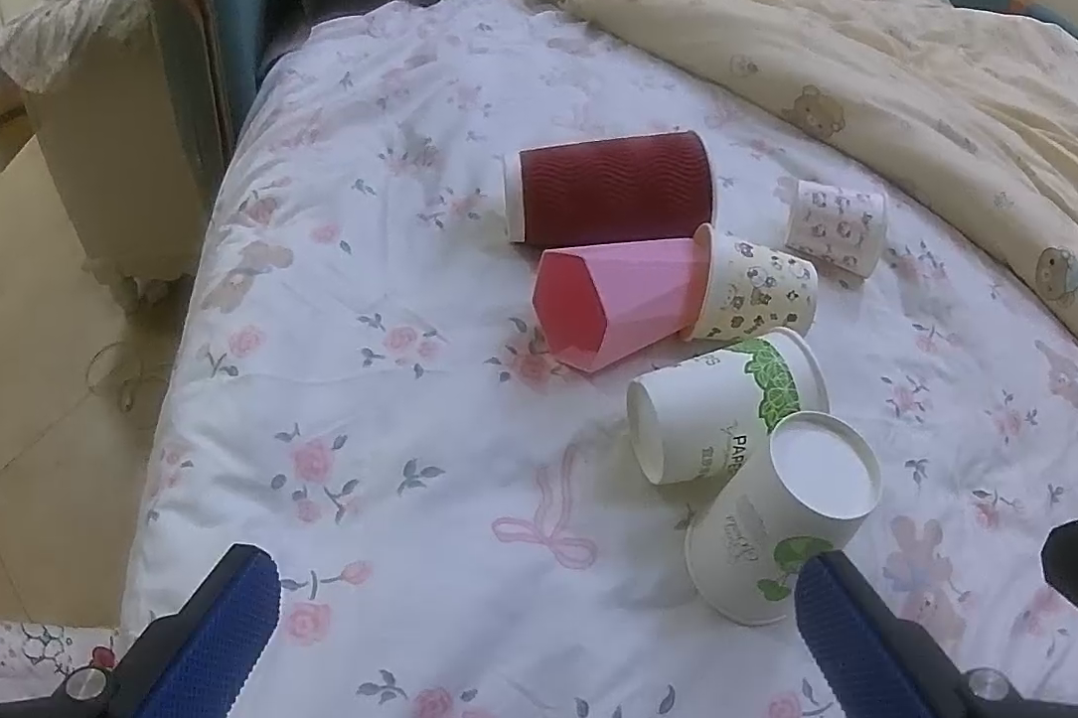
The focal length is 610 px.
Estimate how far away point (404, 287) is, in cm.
36.0
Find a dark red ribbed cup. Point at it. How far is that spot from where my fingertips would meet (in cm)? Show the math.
Where the fingertips would meet: at (534, 538), depth ≈ 13.1 cm
Dark red ribbed cup: at (639, 187), depth ≈ 35.6 cm
Ahead = object depth − fingertip depth = 35.6 − 13.1 = 22.5 cm
Right of the fingertips ≈ 6.3 cm
Down from the fingertips ≈ -15.1 cm
Straight-line distance = √(ahead² + right² + down²) = √(22.5² + 6.3² + (-15.1)²) = 27.8 cm
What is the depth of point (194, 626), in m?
0.078
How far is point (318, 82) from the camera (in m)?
0.488
